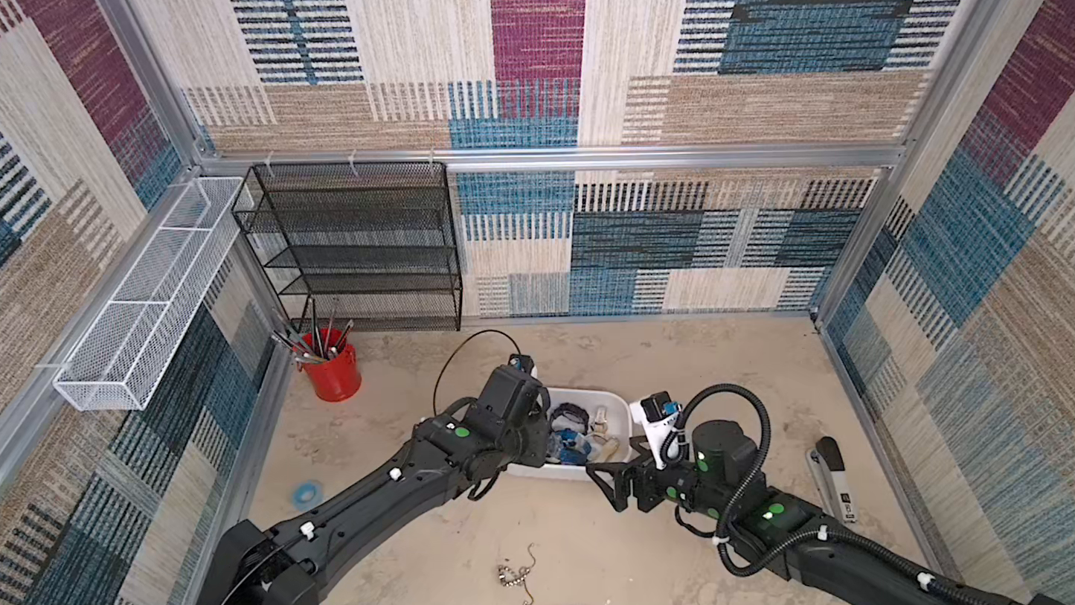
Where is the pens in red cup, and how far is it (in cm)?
(319, 350), 106.6 cm
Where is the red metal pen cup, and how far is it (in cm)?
(336, 377), 106.6 cm
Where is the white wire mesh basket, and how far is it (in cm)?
(120, 354), 72.2 cm
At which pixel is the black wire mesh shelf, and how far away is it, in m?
(357, 242), 1.109 m
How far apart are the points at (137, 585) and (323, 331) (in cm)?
49.0
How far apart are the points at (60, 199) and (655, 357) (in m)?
0.978
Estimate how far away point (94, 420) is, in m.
0.732
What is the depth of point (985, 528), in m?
0.836
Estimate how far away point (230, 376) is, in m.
1.068
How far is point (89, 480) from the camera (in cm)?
72.6
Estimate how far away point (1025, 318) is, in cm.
75.3
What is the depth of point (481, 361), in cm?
116.6
